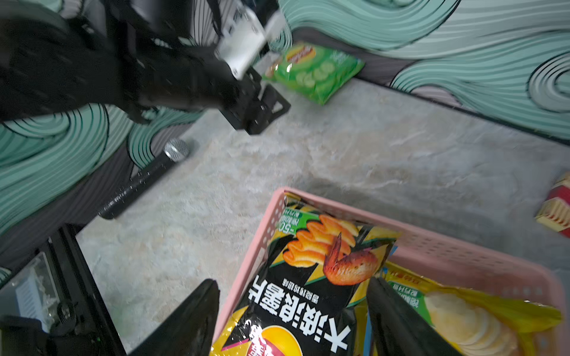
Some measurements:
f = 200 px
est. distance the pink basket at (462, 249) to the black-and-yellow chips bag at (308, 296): 8.0 inches
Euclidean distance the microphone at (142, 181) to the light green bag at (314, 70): 19.1 inches
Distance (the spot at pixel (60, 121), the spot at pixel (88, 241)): 9.9 inches
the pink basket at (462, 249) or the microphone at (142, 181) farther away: the microphone
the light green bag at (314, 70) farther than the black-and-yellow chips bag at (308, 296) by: 10.8 inches
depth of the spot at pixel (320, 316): 7.6 inches
